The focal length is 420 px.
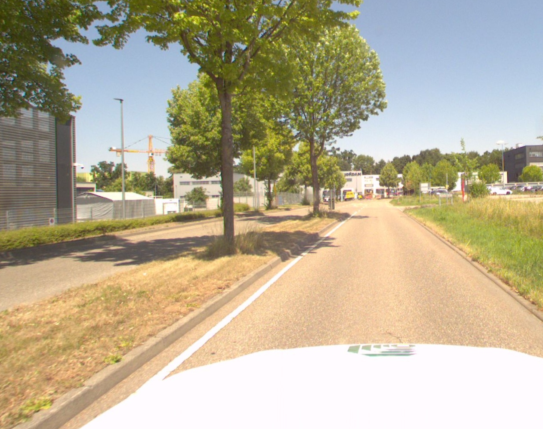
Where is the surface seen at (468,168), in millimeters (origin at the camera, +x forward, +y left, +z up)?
(24848, -12716, 2907)

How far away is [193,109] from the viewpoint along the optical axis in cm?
2410

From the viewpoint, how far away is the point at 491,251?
812cm

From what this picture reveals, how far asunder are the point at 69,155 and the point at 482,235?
29610mm

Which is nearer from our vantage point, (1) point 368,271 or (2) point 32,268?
(1) point 368,271

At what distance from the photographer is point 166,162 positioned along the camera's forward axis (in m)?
27.0

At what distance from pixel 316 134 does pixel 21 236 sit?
39.7 feet

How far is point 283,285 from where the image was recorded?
7016 millimetres

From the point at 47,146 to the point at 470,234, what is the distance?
28.1 meters

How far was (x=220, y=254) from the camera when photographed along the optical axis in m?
9.27

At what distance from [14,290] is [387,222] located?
1575 cm

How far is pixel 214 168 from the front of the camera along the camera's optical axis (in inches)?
1052

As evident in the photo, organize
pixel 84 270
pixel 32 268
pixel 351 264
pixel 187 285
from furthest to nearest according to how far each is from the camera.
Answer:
pixel 32 268 → pixel 84 270 → pixel 351 264 → pixel 187 285

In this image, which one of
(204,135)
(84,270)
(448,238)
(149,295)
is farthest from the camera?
(204,135)

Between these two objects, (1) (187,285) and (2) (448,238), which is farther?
(2) (448,238)

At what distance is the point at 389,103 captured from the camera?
21758 millimetres

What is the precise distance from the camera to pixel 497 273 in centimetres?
641

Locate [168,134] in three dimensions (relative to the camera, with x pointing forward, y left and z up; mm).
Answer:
(25394, 5438, 4514)

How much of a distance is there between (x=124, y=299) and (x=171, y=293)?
57cm

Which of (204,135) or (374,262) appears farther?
(204,135)

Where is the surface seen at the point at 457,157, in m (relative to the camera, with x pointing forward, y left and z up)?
(25.47, -12.24, 3.67)

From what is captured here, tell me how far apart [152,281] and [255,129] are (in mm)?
20006

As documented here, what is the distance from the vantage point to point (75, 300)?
6.44 m
